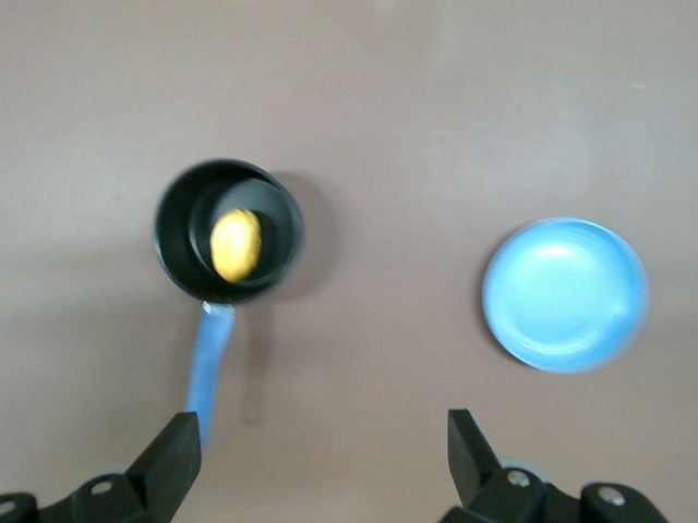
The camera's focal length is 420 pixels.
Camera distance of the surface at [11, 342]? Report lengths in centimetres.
Estimated at 60.4 cm.
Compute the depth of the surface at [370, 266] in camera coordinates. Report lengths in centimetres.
Maybe 56.8 cm.
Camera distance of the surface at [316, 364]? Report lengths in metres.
0.584 m or so.
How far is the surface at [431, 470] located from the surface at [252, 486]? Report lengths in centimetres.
Estimated: 25.8 cm.
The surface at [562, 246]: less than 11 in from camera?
No
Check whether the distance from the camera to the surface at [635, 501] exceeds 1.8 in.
Yes
